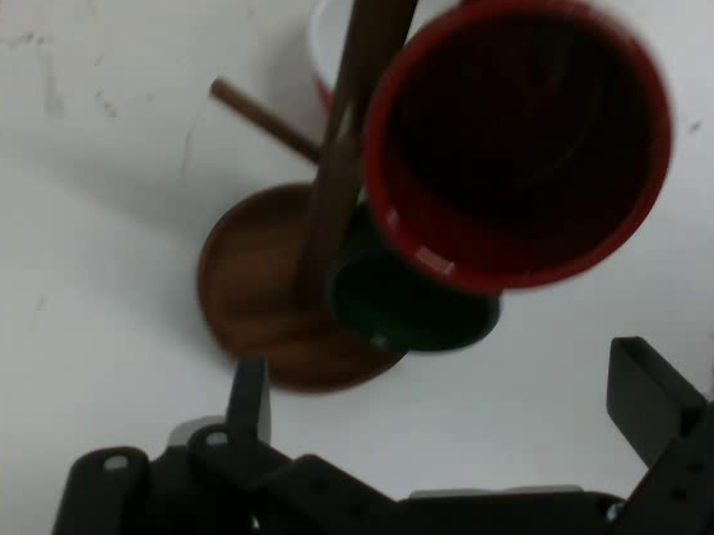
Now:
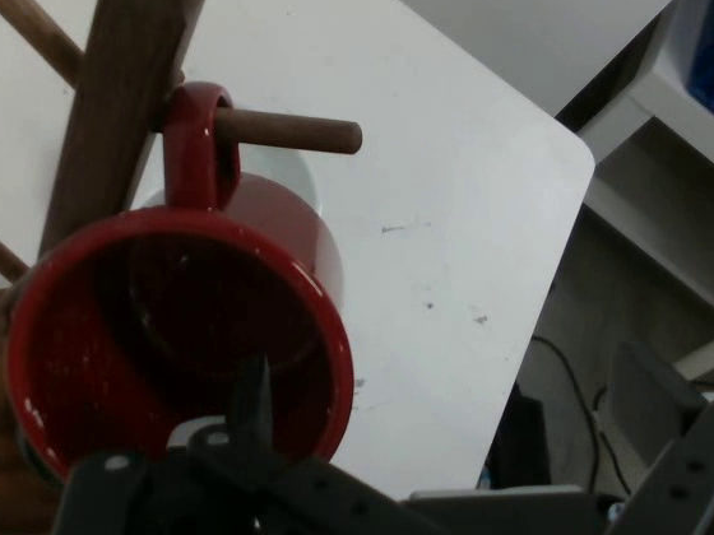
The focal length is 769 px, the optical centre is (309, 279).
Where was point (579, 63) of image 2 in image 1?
out of view
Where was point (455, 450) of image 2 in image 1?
[693, 262]
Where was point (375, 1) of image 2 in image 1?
out of view
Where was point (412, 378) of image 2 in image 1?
hidden
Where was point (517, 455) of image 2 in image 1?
out of view
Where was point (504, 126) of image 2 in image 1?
out of view
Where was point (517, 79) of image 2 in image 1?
out of view
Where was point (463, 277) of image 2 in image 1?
hidden
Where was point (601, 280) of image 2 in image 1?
out of view
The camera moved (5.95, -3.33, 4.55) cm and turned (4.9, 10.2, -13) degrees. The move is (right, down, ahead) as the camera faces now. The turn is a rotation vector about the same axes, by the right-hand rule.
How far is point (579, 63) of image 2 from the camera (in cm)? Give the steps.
Same point in image 1: out of view, so can't triangulate
Estimated depth ≈ 122.9 cm
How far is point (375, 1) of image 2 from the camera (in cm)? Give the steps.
Same point in image 1: out of view, so can't triangulate
Estimated depth ≈ 79.9 cm
